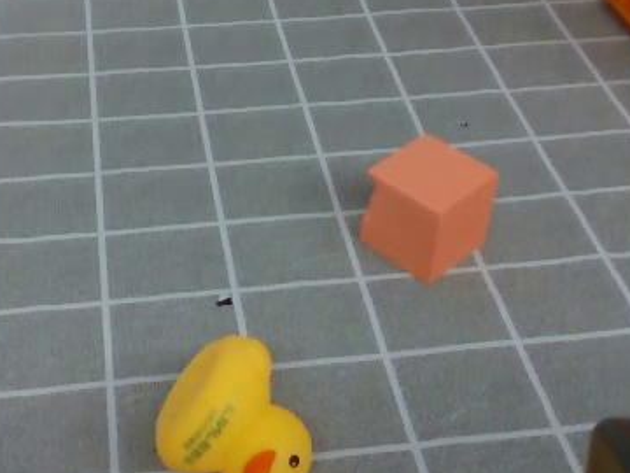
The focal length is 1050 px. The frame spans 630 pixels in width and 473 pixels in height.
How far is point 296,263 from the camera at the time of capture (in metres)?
0.433

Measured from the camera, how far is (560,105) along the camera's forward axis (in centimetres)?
53.5

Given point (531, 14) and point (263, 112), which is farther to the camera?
point (531, 14)

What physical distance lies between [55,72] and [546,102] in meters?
0.249

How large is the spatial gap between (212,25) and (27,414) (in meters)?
0.284

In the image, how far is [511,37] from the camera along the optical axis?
0.586 m

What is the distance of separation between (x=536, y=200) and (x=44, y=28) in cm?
28.0

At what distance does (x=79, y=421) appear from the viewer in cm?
36.4

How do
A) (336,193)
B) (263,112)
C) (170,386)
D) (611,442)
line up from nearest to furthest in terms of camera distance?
(611,442) < (170,386) < (336,193) < (263,112)

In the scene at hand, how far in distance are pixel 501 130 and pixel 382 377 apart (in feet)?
0.581

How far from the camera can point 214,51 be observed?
0.560 meters

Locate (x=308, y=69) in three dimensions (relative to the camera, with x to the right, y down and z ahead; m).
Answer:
(-0.003, -0.087, 0.550)

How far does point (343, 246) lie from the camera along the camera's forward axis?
1.453 ft

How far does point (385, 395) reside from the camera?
381 millimetres

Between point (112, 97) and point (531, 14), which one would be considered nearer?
point (112, 97)

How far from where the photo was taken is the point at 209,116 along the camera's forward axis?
1.681 feet

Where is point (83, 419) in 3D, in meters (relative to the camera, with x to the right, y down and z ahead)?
(-0.080, 0.064, 0.364)

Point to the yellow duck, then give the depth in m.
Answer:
(230, 421), 0.320 m
